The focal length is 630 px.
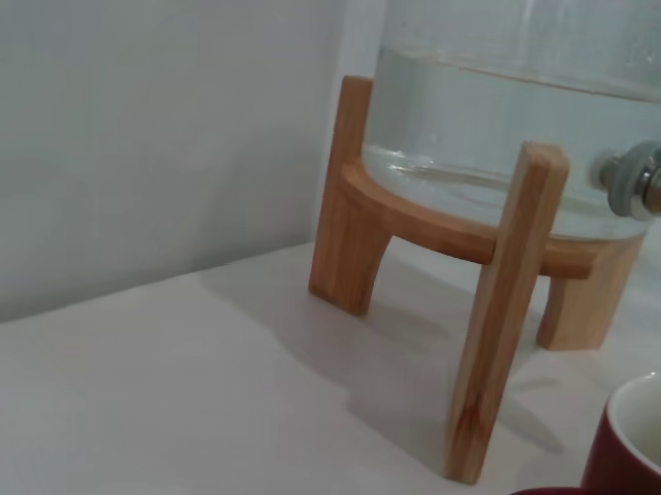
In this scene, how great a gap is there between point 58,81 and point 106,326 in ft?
0.42

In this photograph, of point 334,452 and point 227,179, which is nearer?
point 334,452

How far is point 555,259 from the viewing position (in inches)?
9.97

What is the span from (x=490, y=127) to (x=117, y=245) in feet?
0.74

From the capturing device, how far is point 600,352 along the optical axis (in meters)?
0.40

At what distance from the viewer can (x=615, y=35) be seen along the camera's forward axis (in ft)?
0.82

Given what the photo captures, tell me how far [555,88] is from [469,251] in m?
0.07

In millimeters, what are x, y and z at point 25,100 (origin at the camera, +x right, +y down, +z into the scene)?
(-142, -72, 303)

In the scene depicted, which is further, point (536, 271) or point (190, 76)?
point (190, 76)

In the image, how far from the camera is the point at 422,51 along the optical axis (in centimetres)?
27.4

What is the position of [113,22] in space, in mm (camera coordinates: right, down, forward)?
(-106, -115, 319)

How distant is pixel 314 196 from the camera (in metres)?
0.49

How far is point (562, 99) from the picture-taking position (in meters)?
0.26

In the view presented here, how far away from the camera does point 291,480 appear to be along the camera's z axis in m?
0.26

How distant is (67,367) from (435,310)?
0.23m

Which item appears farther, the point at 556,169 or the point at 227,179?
the point at 227,179

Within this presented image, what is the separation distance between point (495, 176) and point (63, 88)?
0.697 feet

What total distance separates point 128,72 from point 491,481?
0.27 metres

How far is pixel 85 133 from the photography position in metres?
0.33

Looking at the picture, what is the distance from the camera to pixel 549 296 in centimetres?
38.3

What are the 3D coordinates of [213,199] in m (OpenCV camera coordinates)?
(-0.073, -0.034, 0.415)
